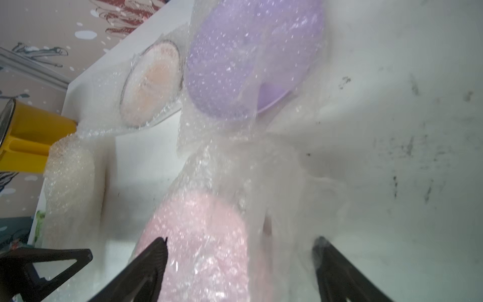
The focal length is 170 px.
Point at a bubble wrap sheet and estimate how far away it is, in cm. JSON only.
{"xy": [257, 43], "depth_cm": 21.6}
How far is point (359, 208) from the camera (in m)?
0.152
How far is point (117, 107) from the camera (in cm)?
35.1
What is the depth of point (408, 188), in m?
0.140
